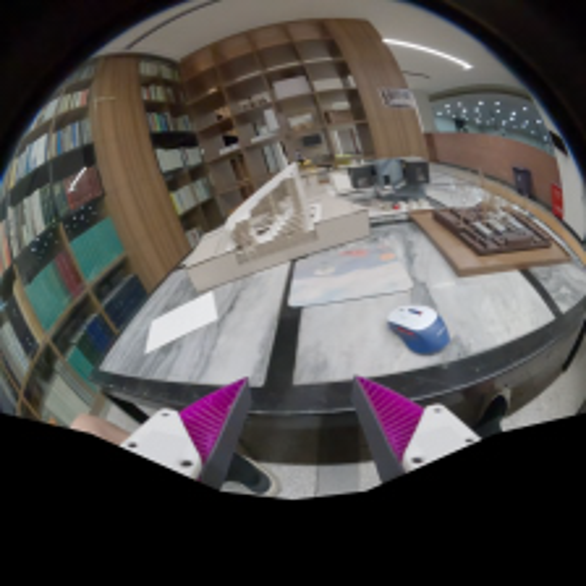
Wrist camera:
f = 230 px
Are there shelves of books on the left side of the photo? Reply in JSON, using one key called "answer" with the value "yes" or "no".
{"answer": "yes"}
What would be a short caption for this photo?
Gripper facing a marble-look desk in a library-like room
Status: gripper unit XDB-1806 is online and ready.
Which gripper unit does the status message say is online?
The unit that is online is XDB-1806.
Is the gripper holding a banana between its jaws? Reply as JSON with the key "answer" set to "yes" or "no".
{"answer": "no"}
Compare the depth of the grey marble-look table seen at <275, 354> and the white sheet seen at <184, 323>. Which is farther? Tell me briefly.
It would be the white sheet.
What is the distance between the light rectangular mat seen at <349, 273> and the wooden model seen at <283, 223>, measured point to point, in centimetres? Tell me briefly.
I get 22.3 centimeters.
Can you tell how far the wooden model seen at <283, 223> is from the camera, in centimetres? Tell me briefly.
59.2 centimeters from the camera.
